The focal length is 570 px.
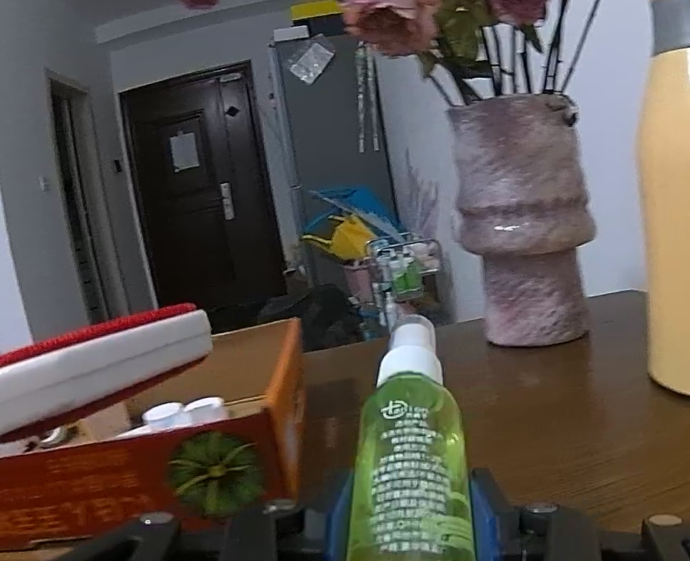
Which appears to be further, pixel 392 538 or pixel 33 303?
pixel 33 303

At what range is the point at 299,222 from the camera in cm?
315.3

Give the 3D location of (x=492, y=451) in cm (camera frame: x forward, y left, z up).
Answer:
(35.3, -9.5, -11.1)

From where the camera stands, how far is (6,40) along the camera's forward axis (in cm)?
261.2

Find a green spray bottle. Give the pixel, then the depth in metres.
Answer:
(413, 483), 0.122 metres

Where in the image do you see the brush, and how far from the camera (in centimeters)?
(86, 368), 19.0 centimeters

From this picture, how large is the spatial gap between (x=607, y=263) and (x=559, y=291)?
44.5cm

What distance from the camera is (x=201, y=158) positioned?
4.714 meters

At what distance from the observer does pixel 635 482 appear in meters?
0.275

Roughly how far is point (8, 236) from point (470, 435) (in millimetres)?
2855

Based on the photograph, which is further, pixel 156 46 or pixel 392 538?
pixel 156 46

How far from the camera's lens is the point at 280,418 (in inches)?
12.61

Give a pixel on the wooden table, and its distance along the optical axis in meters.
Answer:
(640,483), 0.272 meters

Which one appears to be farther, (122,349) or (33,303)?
(33,303)

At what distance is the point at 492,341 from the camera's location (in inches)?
22.29

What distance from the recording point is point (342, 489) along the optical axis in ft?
0.384

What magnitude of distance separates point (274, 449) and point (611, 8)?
2.549 feet

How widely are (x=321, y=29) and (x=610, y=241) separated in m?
2.645

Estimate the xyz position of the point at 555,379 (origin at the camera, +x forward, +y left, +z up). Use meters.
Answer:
(0.445, -0.173, -0.080)

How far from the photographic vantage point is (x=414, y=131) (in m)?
2.308
